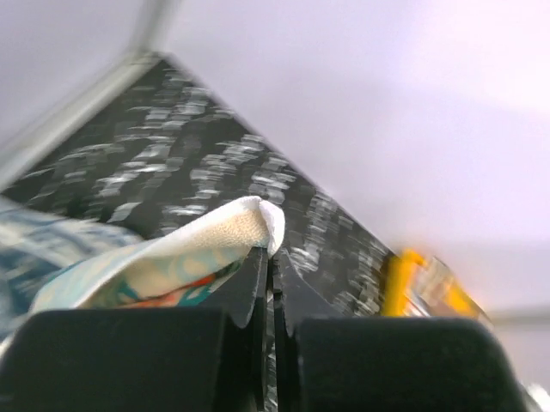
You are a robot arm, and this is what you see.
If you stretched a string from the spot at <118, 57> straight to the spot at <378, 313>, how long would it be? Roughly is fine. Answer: Around 0.79 metres, point to point.
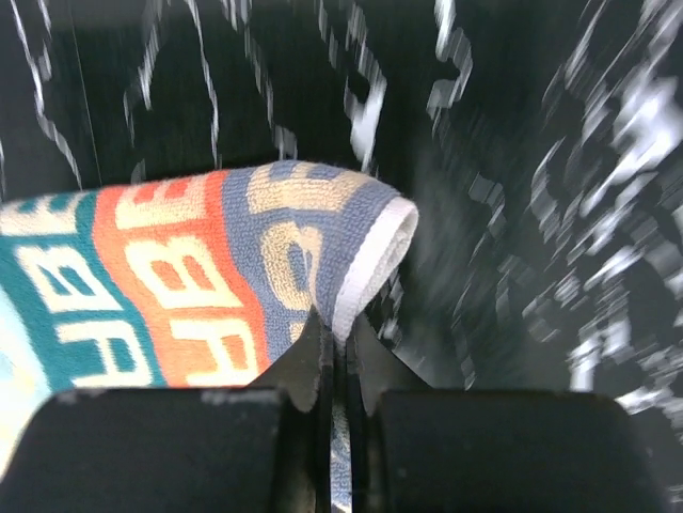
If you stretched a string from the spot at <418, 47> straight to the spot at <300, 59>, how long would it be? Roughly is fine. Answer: Around 0.05 metres, point to point.
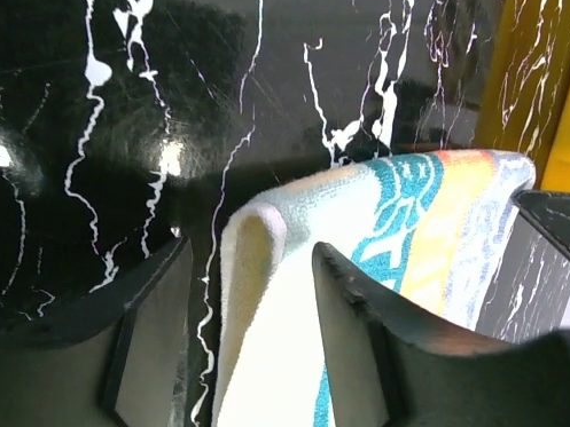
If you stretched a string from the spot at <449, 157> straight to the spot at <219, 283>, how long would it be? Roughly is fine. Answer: Around 0.15 metres, point to point.
